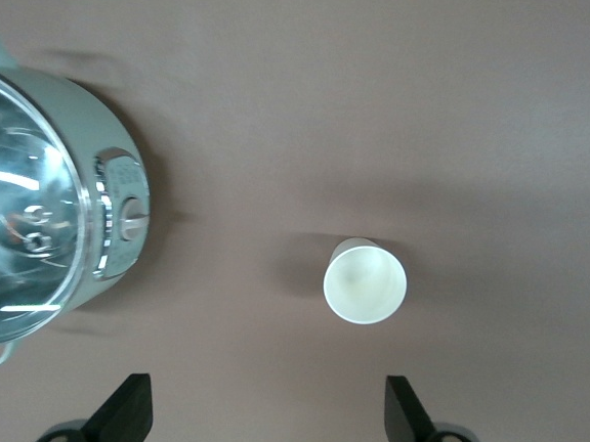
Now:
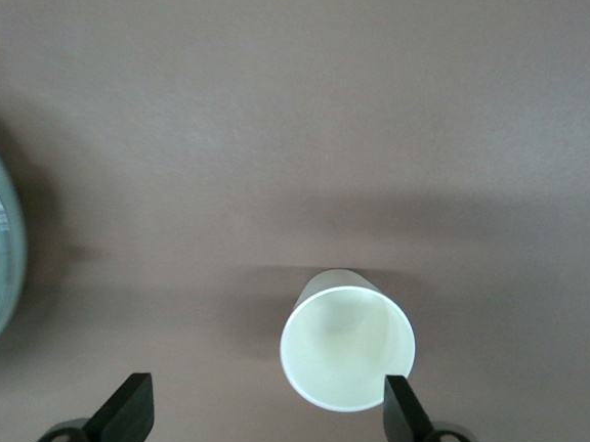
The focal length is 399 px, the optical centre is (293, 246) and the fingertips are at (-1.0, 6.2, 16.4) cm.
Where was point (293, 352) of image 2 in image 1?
[330, 291]
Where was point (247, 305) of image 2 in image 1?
[294, 259]
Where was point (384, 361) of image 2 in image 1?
[385, 299]
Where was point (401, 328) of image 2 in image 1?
[398, 278]
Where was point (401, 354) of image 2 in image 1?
[396, 294]
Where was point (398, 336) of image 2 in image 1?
[396, 283]
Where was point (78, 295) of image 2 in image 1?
[177, 245]
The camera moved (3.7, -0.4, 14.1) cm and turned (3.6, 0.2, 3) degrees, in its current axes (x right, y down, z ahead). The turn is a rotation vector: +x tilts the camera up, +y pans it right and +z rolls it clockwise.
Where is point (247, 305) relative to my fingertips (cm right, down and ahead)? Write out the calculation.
In image 1: (294, 259)
Lens distortion: small
Without the rotation = (294, 259) rotated by (-3.6, -0.2, -3) degrees = (294, 284)
Shift in x = 294 - 247 = 47 px
Pixels from centre = 294 - 293 = 1 px
Depth = (focal length · move right - pixels from centre · move ahead) / shift = (399 · 3.7 - 1 · 14.1) / 47 = (1476.3 - 14.1) / 47 = 1462.2 / 47 = 31.1 cm
Right of the camera = (x - centre x) · depth / focal length = (247 - 293) · 31.1 / 399 = -3.6 cm
Down from the camera = (y - centre y) · depth / focal length = (305 - 246) · 31.1 / 399 = 4.6 cm
From the fingertips = (right, down, depth) - fingertips = (-3.6, 4.6, 31.1) - (-1.0, 6.2, 16.4) = (-2.6, -1.6, 14.7) cm
Between the fingers? no
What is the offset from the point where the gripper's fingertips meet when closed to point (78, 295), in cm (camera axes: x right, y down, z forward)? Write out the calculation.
In image 1: (177, 245)
Lens distortion: small
Without the rotation = (177, 245) rotated by (-3.6, -0.2, -3) degrees = (176, 276)
Shift in x = 176 - 78 = 98 px
Pixels from centre = 176 - 293 = -117 px
Depth = (focal length · move right - pixels from centre · move ahead) / shift = (399 · 3.7 - (-117) · 14.1) / 98 = (1476.3 - (-1649.7)) / 98 = 3126 / 98 = 31.9 cm
Right of the camera ≈ -17.4 cm
Down from the camera ≈ 3.9 cm
From the fingertips = (right, down, depth) - fingertips = (-17.4, 3.9, 31.9) - (-1.0, 6.2, 16.4) = (-16.4, -2.3, 15.5) cm
Between the fingers? no
